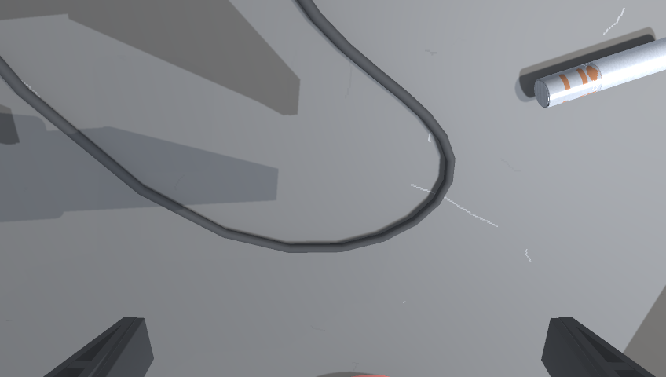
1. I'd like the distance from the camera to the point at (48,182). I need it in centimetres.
15.1 cm
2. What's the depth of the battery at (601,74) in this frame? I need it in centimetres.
14.0 cm
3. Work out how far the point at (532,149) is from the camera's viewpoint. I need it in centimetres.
16.4 cm
